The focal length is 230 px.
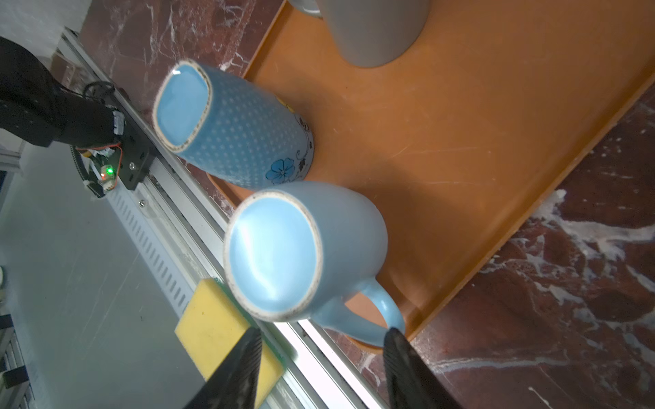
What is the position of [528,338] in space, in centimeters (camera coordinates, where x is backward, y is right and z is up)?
(-15.2, 13.8, -8.2)

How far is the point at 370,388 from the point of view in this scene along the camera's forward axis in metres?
0.189

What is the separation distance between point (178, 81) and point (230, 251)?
0.107 metres

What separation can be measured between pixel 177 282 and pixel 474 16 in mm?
382

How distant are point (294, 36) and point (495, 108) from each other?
19.4 centimetres

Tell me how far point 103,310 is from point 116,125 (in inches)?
10.05

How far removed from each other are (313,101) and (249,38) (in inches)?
4.85

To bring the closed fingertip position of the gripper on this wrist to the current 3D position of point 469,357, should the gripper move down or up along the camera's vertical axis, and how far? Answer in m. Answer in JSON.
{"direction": "down", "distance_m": 0.050}

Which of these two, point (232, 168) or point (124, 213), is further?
point (124, 213)

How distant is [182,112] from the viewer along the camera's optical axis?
0.463ft

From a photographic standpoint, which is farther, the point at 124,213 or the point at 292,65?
the point at 124,213

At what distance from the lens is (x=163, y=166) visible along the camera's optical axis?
313mm

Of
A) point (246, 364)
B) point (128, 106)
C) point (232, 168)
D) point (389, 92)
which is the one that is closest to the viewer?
point (246, 364)

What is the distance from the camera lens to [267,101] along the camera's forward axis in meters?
0.166

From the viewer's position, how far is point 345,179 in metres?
0.205

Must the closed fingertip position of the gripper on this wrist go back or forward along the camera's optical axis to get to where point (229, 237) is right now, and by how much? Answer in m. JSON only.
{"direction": "forward", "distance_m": 0.018}

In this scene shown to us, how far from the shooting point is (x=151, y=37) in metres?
0.345

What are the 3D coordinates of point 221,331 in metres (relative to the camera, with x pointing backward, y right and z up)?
(-0.219, -0.093, -0.112)

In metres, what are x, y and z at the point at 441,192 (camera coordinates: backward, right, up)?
(-0.175, 0.093, 0.009)

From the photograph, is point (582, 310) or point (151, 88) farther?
point (151, 88)

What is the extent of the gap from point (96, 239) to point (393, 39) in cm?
47.8

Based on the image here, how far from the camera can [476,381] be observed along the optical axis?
161 millimetres

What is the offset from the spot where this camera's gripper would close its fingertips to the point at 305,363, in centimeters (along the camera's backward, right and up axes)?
(-11.7, -1.1, -8.4)

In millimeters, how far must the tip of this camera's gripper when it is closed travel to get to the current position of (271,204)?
56

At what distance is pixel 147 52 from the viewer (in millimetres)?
347

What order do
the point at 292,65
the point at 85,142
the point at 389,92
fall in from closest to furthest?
the point at 389,92
the point at 292,65
the point at 85,142

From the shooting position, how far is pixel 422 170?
7.12 inches
